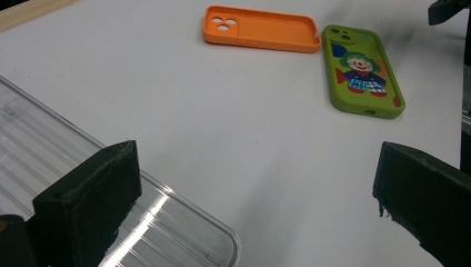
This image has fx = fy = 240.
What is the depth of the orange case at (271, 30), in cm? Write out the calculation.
Actual size ≈ 15.7 cm
Edges: (203, 23), (319, 36)
Size in pixels = √((319 − 203)² + (36 − 23)²) = 117 px
Depth = focal length × actual size ÷ size in pixels = 240 × 15.7 ÷ 117 = 32.2 cm
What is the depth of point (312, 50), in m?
0.306
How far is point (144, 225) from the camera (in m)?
0.174
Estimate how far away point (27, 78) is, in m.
0.248
